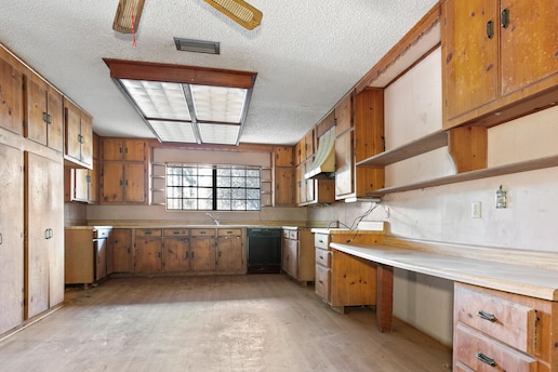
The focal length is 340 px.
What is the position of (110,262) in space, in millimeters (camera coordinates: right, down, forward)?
(-2774, 1265, 5575)

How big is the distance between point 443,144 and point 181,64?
7.89 feet

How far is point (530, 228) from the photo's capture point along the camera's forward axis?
1.86 meters

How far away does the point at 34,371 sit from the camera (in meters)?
2.21

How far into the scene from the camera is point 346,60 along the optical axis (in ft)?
10.2

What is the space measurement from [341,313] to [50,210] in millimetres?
3293

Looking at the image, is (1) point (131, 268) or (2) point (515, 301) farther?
(1) point (131, 268)

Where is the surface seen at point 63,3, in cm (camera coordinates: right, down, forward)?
(-144, -121, 235)

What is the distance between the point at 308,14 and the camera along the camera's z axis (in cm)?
244

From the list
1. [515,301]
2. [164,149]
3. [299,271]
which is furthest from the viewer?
[164,149]

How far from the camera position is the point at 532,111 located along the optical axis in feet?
6.11

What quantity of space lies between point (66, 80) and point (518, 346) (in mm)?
4301

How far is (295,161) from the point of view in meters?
6.63

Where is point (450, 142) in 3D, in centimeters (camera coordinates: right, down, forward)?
(108, -27, 215)

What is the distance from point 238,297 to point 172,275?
2.02m

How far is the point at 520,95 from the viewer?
64.5 inches

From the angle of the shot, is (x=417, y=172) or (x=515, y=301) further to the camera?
(x=417, y=172)

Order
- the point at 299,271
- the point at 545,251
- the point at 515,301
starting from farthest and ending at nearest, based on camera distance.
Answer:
the point at 299,271
the point at 545,251
the point at 515,301

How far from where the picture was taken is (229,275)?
586 cm

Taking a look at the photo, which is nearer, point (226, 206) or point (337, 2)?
point (337, 2)

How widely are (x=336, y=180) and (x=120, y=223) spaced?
4115 mm

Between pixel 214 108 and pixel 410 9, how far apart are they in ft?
8.15

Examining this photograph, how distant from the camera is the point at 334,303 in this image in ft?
11.5
